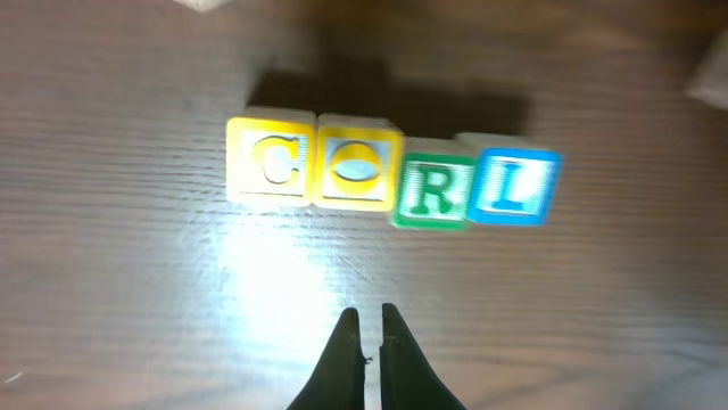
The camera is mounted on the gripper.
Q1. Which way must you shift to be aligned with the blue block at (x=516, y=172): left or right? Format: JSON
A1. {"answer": "right"}

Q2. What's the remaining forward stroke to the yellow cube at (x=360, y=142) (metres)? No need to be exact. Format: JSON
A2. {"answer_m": 0.05}

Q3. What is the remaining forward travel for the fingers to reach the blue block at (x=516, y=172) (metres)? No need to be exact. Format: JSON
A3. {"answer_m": 0.06}

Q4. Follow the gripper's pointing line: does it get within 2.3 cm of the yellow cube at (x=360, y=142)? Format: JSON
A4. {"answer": false}

